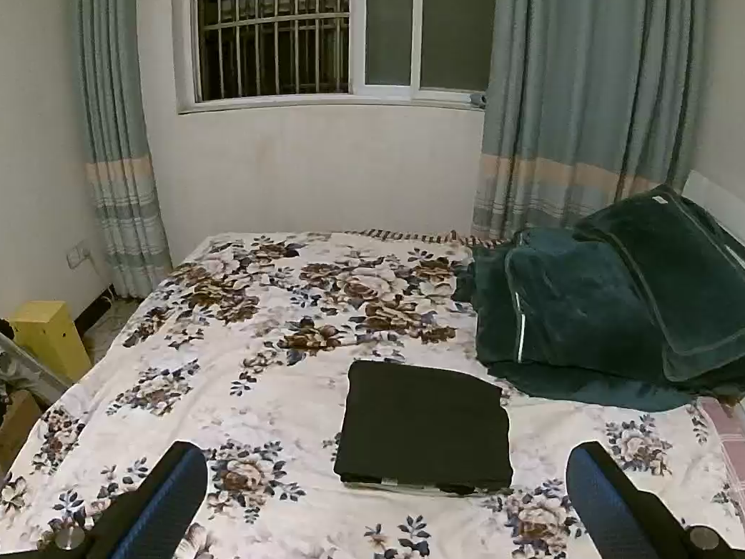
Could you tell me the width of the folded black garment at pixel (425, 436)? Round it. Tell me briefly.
Looks like 31 cm.
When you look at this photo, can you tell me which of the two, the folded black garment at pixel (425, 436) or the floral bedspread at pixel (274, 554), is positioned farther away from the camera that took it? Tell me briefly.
The folded black garment is farther.
